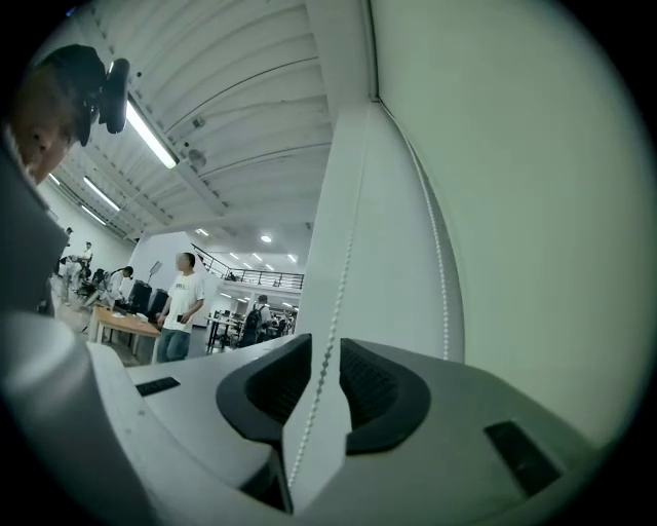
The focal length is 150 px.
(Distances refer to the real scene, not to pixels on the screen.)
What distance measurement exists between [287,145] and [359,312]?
1406 millimetres

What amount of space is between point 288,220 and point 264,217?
33.9cm

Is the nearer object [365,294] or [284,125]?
[365,294]

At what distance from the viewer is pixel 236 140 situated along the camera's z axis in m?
1.02

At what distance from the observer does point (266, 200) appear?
1.74 metres

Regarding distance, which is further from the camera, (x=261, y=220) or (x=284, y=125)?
(x=261, y=220)

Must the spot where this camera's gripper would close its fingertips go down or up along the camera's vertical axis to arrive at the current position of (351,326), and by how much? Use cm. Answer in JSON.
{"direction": "down", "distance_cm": 3.0}

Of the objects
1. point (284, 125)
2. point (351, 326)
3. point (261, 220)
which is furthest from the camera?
point (261, 220)

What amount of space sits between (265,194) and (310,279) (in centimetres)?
177.1

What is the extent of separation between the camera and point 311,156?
116.7cm

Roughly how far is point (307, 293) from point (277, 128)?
1344mm

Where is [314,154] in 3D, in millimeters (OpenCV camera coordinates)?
(-81, -922, 1147)

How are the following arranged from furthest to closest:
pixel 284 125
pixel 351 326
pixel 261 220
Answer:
pixel 261 220
pixel 284 125
pixel 351 326

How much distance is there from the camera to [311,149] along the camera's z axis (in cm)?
110.4

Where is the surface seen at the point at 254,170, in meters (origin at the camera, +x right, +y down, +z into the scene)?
(-0.700, -0.942, 1.337)

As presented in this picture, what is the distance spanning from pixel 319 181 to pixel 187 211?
231.4 cm

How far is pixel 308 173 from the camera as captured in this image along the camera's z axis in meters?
1.33

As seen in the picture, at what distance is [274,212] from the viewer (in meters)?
1.74

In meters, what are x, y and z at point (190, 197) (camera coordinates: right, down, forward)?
(-1.957, -0.975, 1.755)

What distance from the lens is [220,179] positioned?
1460 millimetres

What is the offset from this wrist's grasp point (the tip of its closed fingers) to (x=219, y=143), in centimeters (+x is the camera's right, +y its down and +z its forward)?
(-94.3, -114.9, 92.6)

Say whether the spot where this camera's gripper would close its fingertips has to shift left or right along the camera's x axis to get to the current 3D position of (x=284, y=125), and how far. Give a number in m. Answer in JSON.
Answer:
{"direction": "left", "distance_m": 0.289}

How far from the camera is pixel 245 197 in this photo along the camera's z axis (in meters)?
1.72

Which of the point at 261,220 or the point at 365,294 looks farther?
the point at 261,220

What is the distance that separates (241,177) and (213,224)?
3.481ft

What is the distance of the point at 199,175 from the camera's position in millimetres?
1393

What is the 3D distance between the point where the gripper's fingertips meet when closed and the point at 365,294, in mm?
127
